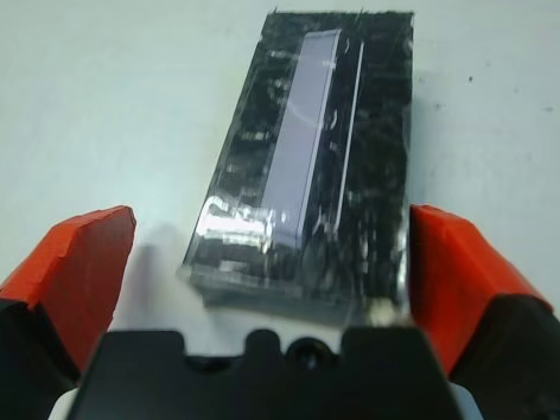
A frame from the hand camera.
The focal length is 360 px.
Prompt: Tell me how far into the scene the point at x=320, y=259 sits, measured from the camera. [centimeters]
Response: about 10.5 centimeters

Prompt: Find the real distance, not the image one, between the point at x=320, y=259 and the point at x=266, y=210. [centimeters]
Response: about 2.4 centimeters

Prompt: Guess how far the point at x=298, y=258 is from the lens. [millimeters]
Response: about 105 millimeters

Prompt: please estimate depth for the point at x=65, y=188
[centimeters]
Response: about 15.3 centimeters

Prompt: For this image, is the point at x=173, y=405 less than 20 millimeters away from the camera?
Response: no

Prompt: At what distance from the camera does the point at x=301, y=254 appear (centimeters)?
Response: about 10.6 centimeters

